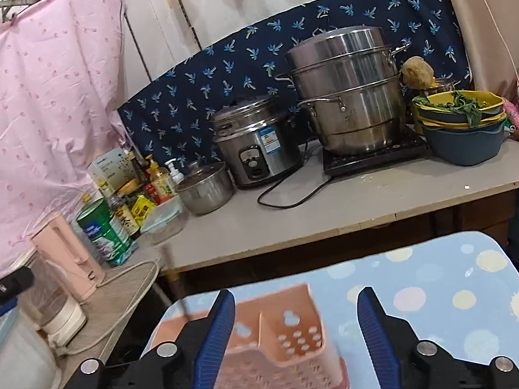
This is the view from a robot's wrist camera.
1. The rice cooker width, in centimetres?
Just about 21.2 centimetres.
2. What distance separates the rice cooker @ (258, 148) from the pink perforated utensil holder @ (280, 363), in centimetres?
About 65.5 centimetres apart.
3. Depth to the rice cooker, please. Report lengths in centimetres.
I'd say 78.0 centimetres.
